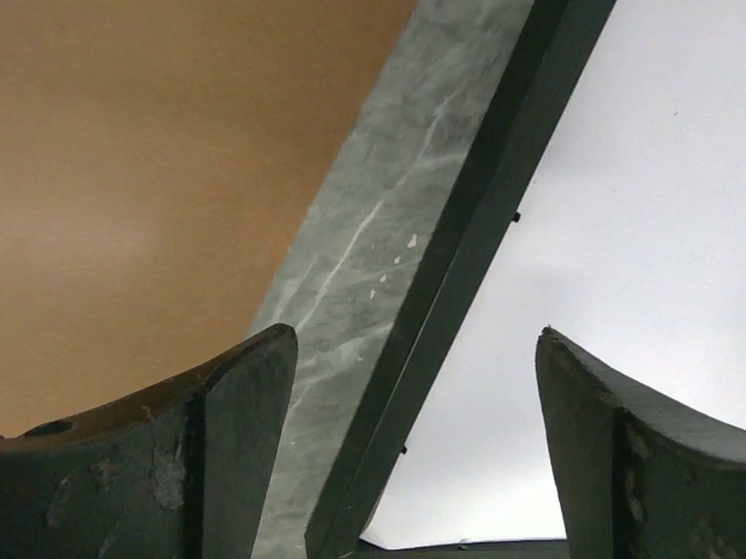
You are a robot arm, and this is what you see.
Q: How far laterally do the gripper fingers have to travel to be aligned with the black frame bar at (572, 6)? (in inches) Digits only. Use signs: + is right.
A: 2.1
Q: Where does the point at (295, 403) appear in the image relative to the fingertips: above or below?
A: below
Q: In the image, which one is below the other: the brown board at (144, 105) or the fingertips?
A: the fingertips
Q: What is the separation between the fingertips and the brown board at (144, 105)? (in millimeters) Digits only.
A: 122
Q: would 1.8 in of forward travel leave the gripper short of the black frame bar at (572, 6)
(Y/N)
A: Y
